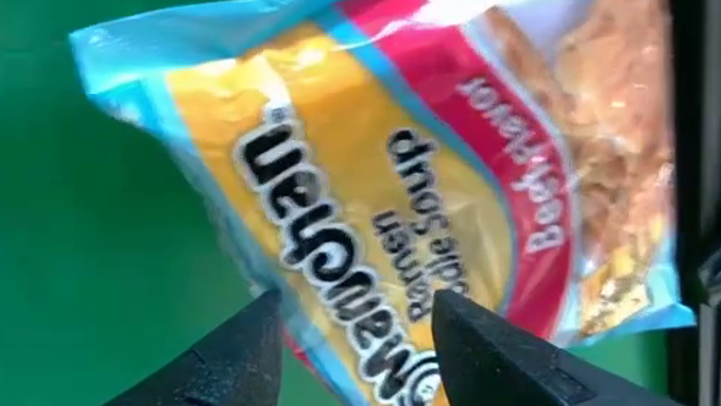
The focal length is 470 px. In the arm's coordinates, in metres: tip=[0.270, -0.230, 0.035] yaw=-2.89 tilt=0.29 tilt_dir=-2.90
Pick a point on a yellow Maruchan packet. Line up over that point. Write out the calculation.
Yellow Maruchan packet: at (445, 226)
Where the gripper would land: (360, 307)
Error right in the image ≈ 0.019 m
Error up in the image ≈ 0.021 m
Image right, in the arm's axes = (cos(yaw), sin(yaw)) = (cos(-2.89), sin(-2.89)) = (-0.969, -0.249)
Image up, in the arm's axes = (-sin(yaw), cos(yaw)) = (0.249, -0.969)
Move = error right × image right + error up × image up = 0.019 × (-0.969, -0.249) + 0.021 × (0.249, -0.969) = (-0.013, -0.025) m
New position = tip + move = (0.270, -0.230) + (-0.013, -0.025) = (0.257, -0.255) m
Distance to move = √((-0.013)² + (-0.025)²) = 0.028 m
Lined up before the move (within 0.02 m)? 0.028 ≥ 0.02, so no
